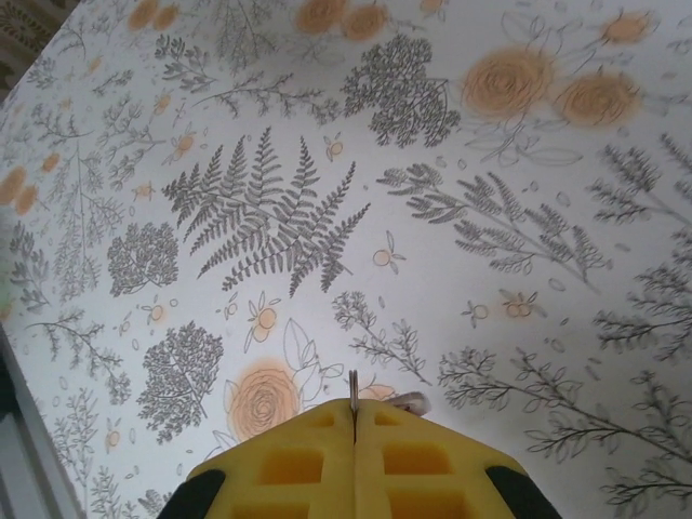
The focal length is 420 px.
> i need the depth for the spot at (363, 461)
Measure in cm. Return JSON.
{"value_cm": 6.6}
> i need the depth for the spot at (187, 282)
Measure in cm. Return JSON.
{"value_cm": 24.9}
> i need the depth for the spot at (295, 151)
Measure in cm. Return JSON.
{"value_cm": 24.8}
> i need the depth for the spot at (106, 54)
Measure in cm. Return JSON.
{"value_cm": 39.8}
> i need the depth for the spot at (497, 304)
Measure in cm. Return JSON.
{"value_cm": 17.1}
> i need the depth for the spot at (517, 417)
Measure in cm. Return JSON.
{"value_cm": 15.5}
